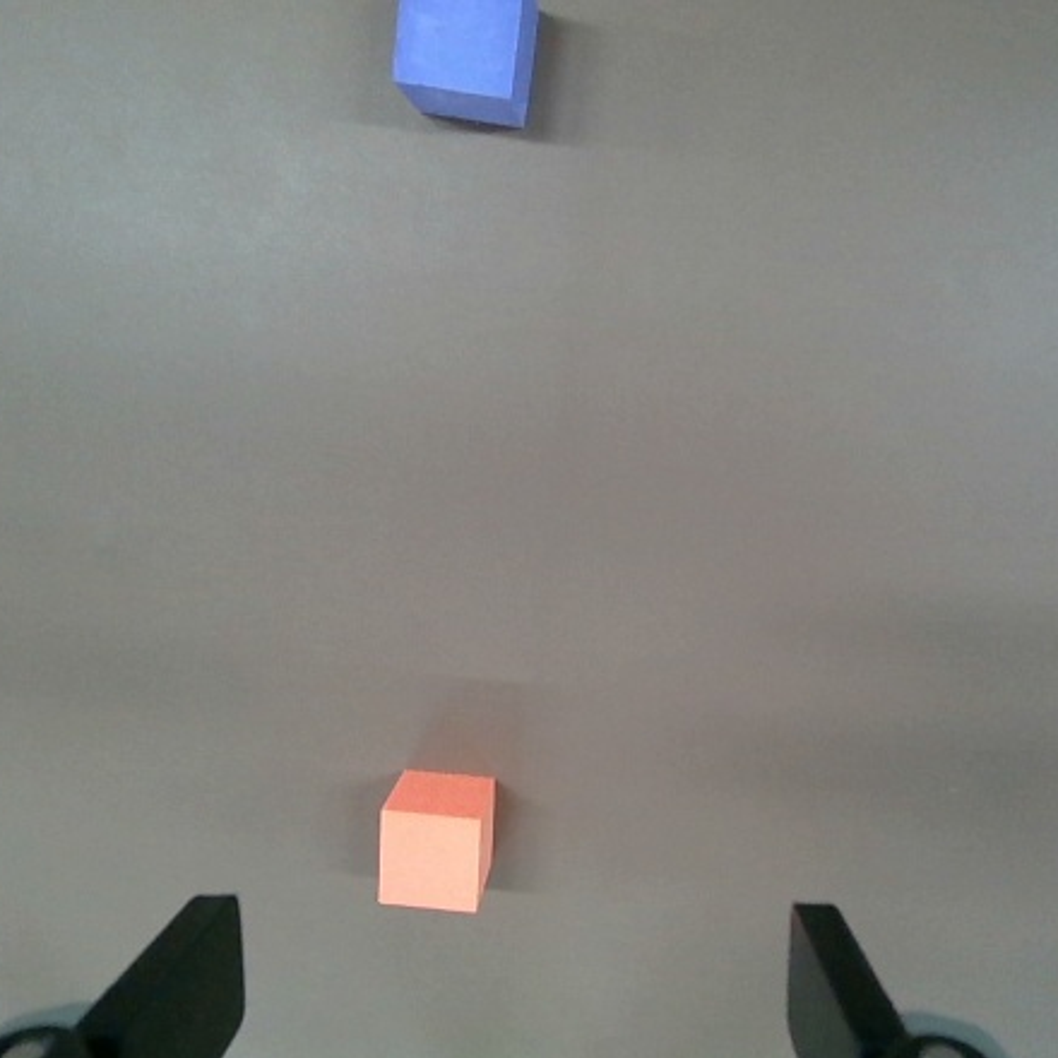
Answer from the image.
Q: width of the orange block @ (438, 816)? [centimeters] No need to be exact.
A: 7 centimeters or so.
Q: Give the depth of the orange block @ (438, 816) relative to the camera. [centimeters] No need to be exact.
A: About 55 centimeters from the camera.
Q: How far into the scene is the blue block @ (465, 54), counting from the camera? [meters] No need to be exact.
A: The blue block @ (465, 54) sits about 0.45 meters away.
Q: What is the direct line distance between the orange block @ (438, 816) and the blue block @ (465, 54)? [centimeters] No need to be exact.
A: About 41 centimeters apart.
